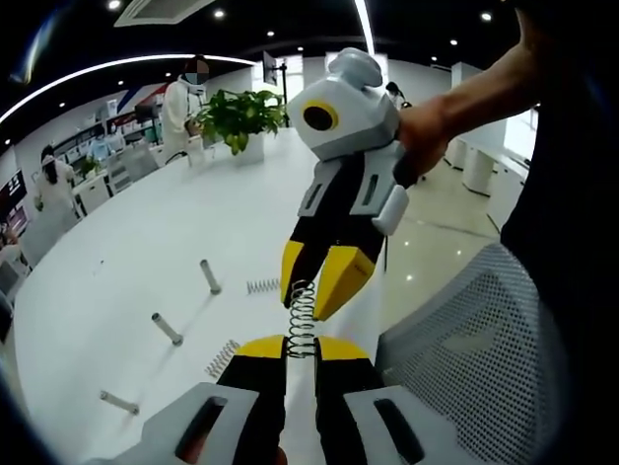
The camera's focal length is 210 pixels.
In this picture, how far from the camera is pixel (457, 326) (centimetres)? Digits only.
12.9
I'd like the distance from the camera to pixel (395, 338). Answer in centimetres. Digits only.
19.5
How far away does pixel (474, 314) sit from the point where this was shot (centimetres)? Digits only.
11.7
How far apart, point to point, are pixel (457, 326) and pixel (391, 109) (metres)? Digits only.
0.182
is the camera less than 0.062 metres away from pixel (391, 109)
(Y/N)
N.
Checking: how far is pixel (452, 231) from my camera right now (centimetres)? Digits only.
179.5
